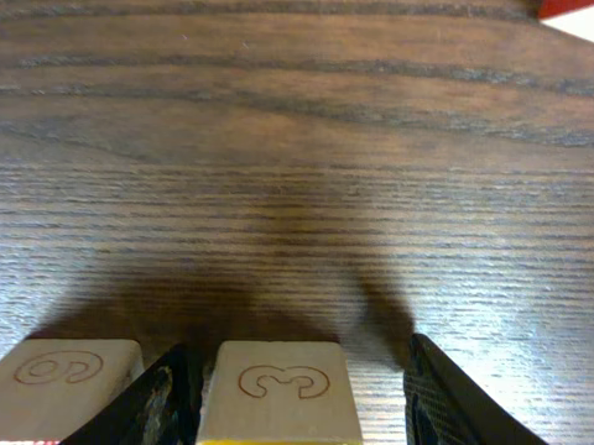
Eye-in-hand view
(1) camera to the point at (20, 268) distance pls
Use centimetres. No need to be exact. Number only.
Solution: 9
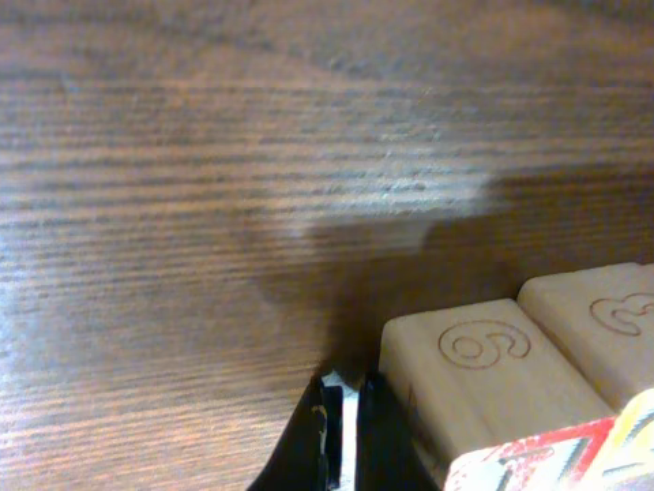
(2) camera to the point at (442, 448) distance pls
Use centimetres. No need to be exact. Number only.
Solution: 7
